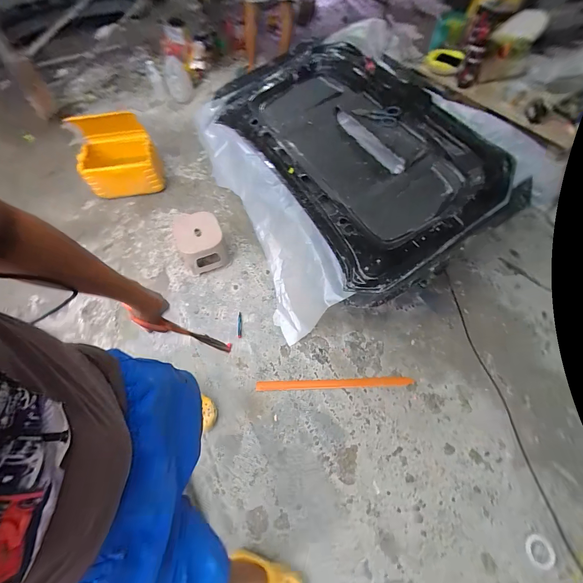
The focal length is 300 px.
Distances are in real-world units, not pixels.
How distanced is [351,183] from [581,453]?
1532 millimetres

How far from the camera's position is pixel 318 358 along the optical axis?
4.513ft

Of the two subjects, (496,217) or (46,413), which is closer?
(46,413)

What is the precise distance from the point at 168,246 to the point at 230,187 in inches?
21.00

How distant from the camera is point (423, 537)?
1.05 meters

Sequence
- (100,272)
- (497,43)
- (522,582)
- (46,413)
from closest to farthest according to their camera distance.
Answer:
1. (46,413)
2. (100,272)
3. (522,582)
4. (497,43)

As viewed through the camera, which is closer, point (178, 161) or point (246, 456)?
point (246, 456)

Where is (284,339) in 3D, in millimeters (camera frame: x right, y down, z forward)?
(-32, 227, 1423)

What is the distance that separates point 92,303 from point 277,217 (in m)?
1.09

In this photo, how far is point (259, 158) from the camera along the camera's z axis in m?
1.74

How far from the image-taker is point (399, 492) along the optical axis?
1.11 metres

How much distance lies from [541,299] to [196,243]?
5.839ft

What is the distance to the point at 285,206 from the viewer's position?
154.4cm

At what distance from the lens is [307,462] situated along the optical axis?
117.1cm

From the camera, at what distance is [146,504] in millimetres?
444

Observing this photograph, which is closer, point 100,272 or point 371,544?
point 100,272

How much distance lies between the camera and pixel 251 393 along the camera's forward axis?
1.30 metres

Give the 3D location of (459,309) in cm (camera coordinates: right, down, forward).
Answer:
(85.6, 9.2, 152.4)

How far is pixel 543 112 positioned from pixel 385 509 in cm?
202.7

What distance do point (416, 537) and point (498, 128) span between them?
1.74 metres

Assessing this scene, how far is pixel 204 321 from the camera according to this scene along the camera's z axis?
1.48 meters

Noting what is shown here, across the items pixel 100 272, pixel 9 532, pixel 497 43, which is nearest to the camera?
pixel 9 532

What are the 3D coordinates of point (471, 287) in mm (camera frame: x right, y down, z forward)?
(947, -19, 1572)
